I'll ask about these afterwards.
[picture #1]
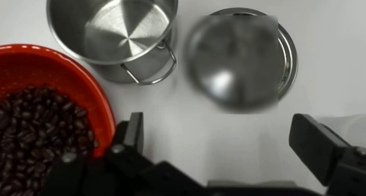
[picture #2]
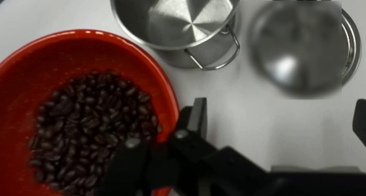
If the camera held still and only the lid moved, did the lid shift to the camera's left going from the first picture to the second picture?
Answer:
no
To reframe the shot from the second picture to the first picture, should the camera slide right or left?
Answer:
right
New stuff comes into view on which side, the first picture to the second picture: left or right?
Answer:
left
